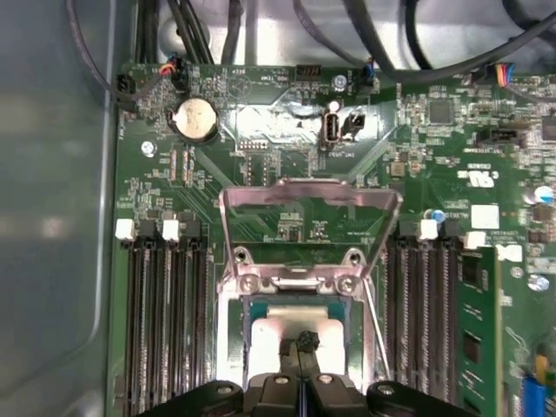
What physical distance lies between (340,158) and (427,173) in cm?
4.5

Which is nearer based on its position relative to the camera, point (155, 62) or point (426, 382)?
point (426, 382)

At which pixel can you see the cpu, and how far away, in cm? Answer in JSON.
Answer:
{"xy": [278, 334], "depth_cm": 16.0}

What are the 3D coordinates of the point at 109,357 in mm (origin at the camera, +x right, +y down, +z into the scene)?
(-80, 70, 164)

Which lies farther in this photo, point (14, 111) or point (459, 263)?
point (459, 263)

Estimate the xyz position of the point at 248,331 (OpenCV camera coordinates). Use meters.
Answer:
(-0.013, 0.056, 0.163)

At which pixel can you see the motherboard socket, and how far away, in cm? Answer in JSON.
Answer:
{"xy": [228, 304], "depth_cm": 16.6}

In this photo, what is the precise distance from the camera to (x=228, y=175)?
0.564 feet

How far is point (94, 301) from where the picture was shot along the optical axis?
15.8cm

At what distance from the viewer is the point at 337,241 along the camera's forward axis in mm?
171

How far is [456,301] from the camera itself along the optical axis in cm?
16.4

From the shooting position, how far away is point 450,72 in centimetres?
16.7

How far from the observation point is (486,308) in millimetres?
144

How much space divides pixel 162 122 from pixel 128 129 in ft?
0.058

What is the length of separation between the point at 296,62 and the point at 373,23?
50 millimetres

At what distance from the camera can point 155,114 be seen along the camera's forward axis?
0.567 ft

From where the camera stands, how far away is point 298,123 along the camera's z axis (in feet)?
0.571

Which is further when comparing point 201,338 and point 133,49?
point 133,49

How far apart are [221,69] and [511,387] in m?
0.216
